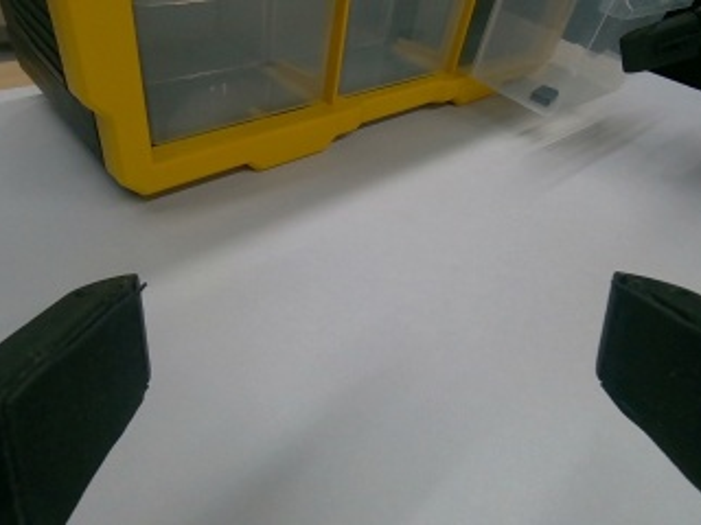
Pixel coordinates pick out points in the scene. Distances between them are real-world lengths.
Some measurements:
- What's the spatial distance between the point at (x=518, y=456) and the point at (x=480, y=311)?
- 6.6 cm
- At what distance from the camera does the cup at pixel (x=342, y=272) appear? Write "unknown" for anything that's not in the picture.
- unknown
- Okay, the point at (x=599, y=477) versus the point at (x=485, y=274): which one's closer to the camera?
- The point at (x=599, y=477)
